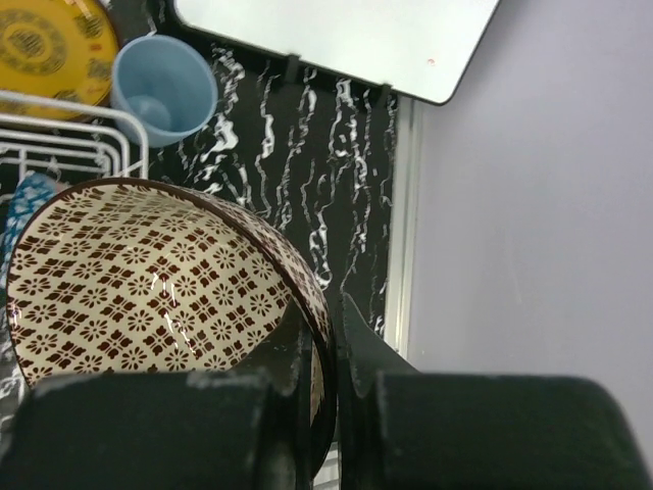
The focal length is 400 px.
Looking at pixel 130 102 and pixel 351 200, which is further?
pixel 351 200

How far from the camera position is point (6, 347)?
0.343m

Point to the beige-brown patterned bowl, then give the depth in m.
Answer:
[153, 286], 0.162 m

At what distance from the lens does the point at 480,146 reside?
1.959 feet

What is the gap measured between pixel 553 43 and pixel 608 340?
37.5cm

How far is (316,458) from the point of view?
0.118 meters

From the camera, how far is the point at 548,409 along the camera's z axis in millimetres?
32

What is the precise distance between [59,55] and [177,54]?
0.398ft

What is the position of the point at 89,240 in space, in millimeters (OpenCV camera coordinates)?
(-85, -3, 139)

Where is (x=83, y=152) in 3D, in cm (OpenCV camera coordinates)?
(-23.4, -9.1, 37.4)

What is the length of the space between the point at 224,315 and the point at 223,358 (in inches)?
0.77

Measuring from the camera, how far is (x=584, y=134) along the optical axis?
474mm

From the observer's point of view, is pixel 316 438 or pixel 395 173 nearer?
pixel 316 438

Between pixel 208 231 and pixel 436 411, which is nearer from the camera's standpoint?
pixel 436 411

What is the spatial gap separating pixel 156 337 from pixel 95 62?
0.333m

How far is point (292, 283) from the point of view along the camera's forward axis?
105 mm

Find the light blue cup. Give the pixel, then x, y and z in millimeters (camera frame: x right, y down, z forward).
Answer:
(163, 87), at (-161, -157, 383)

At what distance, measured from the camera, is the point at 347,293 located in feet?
1.805

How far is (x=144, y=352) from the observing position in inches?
6.52
